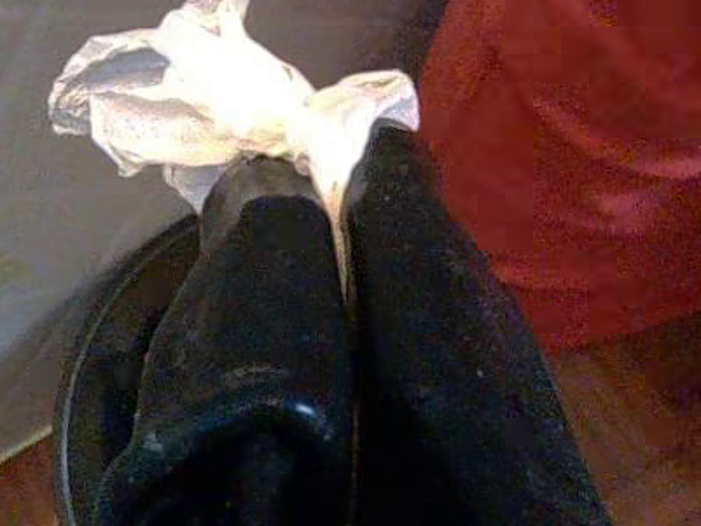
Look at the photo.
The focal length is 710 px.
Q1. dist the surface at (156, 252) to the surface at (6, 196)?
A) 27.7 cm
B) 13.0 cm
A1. B) 13.0 cm

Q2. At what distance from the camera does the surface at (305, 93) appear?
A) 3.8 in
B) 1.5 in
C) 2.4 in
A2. A) 3.8 in

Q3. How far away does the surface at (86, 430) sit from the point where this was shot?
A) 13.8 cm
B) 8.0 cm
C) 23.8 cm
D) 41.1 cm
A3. D) 41.1 cm

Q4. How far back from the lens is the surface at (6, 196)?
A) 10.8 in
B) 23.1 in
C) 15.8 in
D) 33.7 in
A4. A) 10.8 in

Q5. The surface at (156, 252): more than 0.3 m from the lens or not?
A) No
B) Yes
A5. B) Yes

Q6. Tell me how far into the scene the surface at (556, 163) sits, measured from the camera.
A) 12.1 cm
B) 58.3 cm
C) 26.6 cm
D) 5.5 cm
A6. C) 26.6 cm

